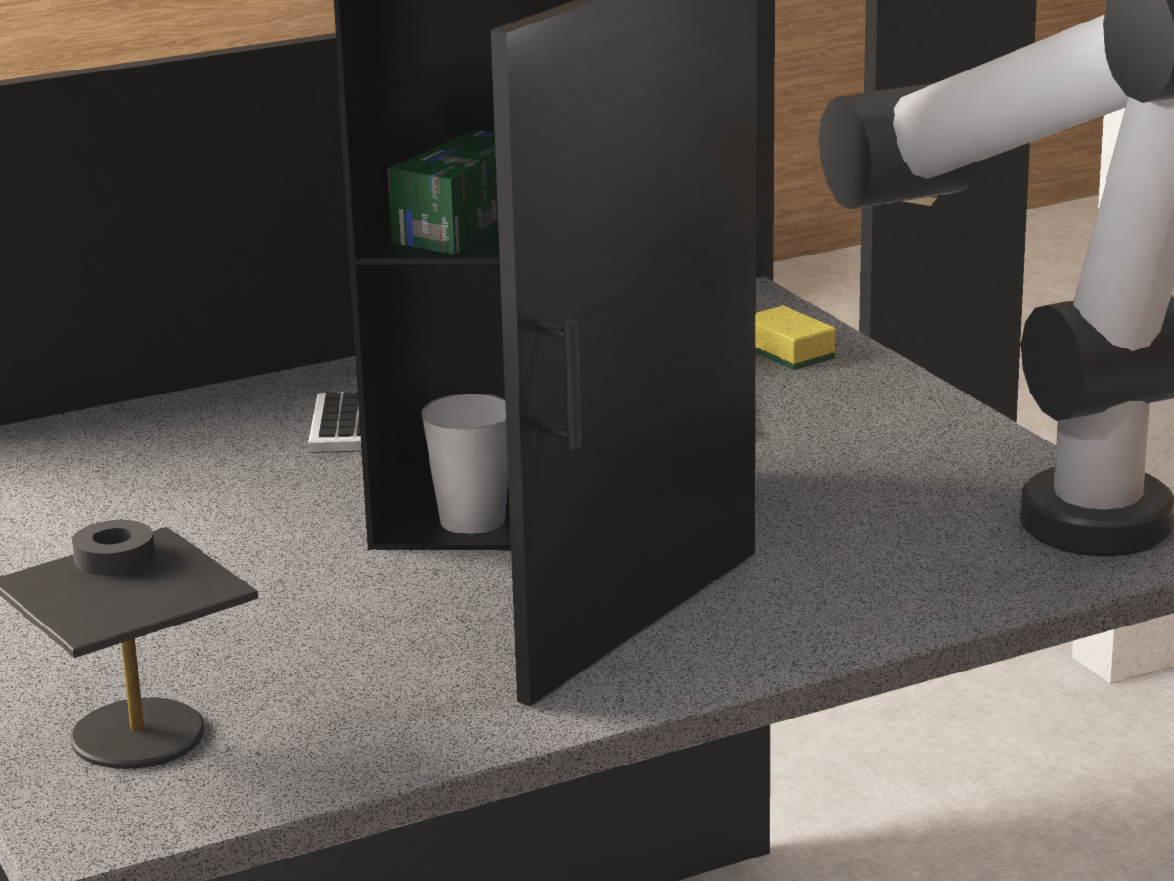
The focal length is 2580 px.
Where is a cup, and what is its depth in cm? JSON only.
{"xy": [468, 460], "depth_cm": 235.3}
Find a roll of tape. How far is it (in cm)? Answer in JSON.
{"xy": [113, 547], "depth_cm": 203.3}
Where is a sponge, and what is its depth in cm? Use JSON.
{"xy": [793, 338], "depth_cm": 275.1}
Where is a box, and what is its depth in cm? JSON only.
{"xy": [446, 195], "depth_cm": 225.1}
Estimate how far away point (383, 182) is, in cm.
241.8
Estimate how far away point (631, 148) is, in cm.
204.1
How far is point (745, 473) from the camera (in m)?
2.30
